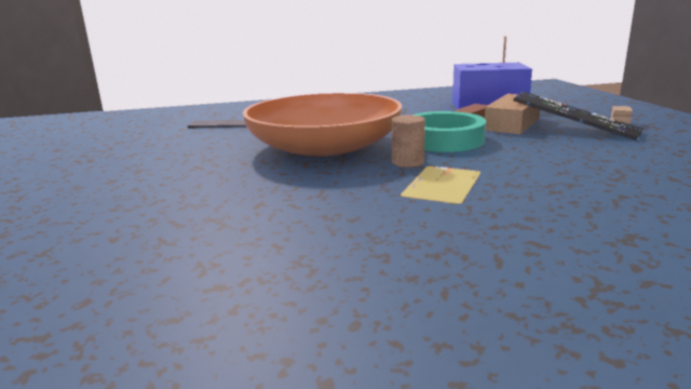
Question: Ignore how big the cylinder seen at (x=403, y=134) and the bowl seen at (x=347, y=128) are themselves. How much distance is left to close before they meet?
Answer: 7 millimetres

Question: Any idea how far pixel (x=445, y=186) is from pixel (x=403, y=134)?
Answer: 76 millimetres

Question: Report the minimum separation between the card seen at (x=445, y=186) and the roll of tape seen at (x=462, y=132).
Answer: 55 millimetres

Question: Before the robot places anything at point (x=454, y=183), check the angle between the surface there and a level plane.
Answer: 0°

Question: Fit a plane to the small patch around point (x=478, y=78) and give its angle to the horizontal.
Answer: 90°

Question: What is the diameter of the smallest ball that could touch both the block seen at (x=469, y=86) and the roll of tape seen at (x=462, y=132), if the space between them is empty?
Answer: 109 millimetres

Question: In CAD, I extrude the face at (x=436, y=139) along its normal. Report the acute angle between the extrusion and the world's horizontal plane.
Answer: 0°

